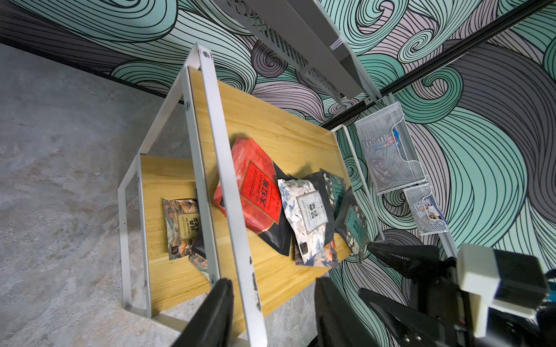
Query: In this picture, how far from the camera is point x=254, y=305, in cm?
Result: 11.3 cm
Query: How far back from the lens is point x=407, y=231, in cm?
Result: 70.5 cm
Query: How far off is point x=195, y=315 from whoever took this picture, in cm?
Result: 7.0 cm
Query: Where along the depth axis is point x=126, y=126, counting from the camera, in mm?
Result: 429 mm
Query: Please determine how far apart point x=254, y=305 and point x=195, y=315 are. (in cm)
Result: 5.2 cm
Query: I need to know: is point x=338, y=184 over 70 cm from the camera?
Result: no
